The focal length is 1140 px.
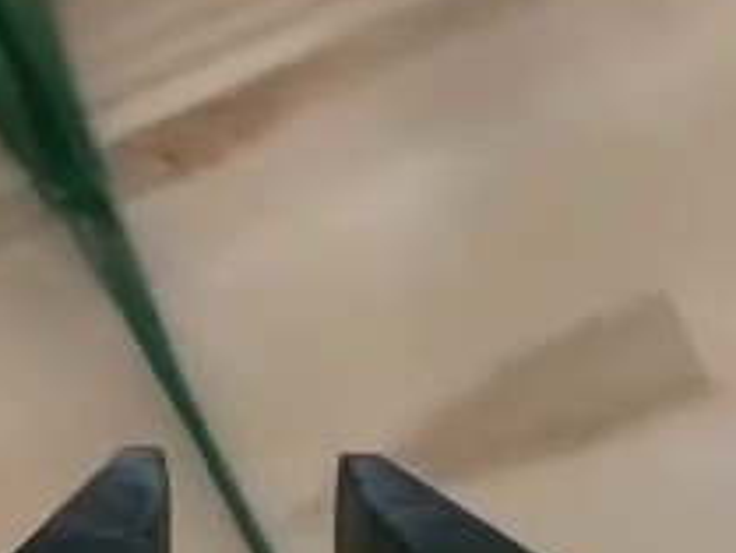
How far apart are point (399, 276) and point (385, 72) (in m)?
0.053

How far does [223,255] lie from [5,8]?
0.271 ft

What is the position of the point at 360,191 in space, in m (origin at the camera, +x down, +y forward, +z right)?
(-0.021, 0.297, -0.003)

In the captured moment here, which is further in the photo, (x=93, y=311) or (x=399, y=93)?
(x=399, y=93)

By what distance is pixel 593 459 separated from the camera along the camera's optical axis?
12.00 inches

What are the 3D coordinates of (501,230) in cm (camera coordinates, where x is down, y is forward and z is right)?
(-1.2, 30.5, 3.3)

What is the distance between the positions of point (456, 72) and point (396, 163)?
0.029 m

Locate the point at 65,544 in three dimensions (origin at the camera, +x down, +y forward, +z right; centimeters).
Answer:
(1.9, 8.0, -2.2)

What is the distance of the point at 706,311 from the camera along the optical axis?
1.037 feet

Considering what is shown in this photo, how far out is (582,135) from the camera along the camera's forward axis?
1.026ft

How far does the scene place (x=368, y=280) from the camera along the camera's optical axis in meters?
0.295

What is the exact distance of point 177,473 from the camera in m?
0.279

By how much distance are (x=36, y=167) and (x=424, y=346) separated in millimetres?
108

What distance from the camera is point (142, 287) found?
281 mm

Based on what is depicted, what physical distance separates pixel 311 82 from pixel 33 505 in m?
0.128

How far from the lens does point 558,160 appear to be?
310 millimetres

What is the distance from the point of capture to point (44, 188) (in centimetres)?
27.7

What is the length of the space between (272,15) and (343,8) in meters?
0.018

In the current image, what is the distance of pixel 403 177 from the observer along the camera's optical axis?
300mm

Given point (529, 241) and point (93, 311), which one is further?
point (529, 241)
